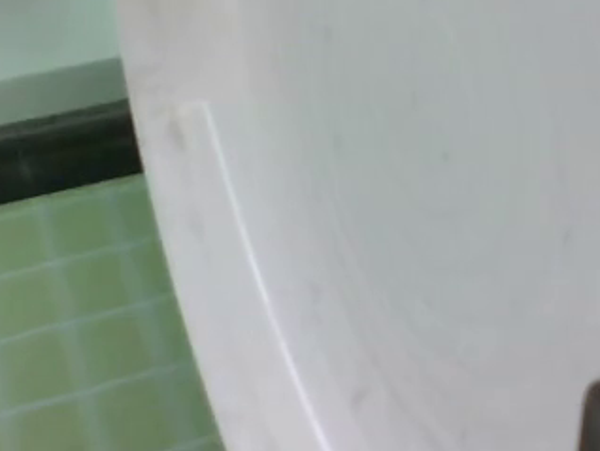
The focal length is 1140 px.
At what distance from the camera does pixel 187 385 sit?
0.546m

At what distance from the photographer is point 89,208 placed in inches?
25.07

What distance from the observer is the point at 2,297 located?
0.593m

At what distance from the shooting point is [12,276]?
604 mm

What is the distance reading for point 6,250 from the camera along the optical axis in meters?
0.618

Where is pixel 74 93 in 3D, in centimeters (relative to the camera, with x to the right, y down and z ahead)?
(-14.5, -8.5, 72.6)

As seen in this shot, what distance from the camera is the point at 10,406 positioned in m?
0.543

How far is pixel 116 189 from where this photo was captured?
646 millimetres

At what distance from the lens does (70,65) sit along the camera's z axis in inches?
27.99

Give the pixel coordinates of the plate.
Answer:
[512,59]
